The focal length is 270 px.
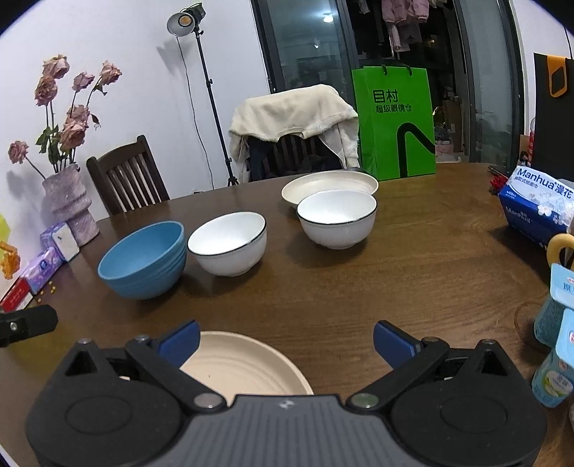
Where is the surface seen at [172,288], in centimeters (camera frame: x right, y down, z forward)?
(-17.8, 4.4, 38.3)

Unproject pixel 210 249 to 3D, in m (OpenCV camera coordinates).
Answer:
(-0.116, -0.015, 0.390)

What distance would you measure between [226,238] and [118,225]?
530 mm

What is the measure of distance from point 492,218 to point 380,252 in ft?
0.834

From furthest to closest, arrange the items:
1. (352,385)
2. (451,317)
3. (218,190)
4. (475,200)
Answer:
(218,190)
(475,200)
(451,317)
(352,385)

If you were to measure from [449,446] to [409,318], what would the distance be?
248mm

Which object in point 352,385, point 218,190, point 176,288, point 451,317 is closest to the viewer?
point 352,385

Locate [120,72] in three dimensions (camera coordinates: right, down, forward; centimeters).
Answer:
(-52.0, -58.0, 54.7)

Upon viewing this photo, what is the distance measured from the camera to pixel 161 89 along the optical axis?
4.199ft

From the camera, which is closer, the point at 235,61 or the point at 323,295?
the point at 323,295

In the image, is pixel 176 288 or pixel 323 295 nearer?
pixel 323 295

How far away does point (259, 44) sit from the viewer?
145.6cm

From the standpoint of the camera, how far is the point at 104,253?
1.817ft

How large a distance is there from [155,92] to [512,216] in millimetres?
1742

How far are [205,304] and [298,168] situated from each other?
1.199m

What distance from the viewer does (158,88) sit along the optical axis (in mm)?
1246

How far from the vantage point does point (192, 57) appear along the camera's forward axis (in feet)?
4.264

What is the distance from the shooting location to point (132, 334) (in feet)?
1.023

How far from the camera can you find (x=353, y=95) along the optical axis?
5.683ft

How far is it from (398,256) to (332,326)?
150 mm

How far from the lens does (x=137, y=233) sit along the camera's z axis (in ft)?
1.335

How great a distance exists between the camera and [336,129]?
4.142 feet
